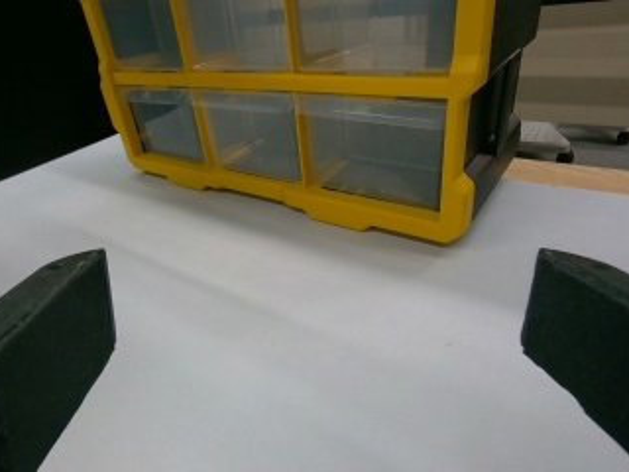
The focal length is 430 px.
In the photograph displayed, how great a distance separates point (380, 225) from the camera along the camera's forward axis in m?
0.332

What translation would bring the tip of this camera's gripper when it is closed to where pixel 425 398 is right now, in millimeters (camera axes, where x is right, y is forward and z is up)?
(55, 102, -73)

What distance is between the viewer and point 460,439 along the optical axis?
7.68 inches

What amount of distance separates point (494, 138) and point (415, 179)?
0.312 ft

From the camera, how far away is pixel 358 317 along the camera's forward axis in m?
0.267

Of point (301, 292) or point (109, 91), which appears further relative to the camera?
point (109, 91)

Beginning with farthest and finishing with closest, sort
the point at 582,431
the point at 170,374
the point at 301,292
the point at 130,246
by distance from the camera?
the point at 130,246 > the point at 301,292 > the point at 170,374 > the point at 582,431

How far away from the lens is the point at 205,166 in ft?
1.419

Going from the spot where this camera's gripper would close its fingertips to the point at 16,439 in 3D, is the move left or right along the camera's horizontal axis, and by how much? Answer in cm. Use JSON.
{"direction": "left", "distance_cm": 4.4}

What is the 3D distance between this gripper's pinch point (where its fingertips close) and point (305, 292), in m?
0.181

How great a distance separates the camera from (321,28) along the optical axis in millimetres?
298

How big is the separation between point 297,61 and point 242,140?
10.1cm

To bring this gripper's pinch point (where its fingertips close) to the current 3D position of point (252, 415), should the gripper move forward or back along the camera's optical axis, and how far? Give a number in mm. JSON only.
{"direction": "forward", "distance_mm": 100}

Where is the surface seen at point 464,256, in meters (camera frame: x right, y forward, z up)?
(0.105, 0.310, -0.015)

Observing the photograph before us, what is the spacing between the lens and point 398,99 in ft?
0.931

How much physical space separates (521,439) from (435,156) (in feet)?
0.577

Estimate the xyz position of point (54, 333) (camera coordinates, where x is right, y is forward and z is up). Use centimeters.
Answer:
(-4.5, 7.0, -1.7)

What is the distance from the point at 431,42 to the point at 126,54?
0.317 meters

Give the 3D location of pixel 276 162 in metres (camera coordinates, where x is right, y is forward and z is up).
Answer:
(-0.035, 0.382, 0.066)

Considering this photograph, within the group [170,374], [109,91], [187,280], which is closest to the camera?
[170,374]

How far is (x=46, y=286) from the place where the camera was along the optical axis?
72 millimetres

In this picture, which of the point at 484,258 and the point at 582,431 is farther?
the point at 484,258

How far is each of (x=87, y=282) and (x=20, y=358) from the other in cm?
2.1

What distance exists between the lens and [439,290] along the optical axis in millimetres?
282

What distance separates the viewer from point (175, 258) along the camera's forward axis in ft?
1.113

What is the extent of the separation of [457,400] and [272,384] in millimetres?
93
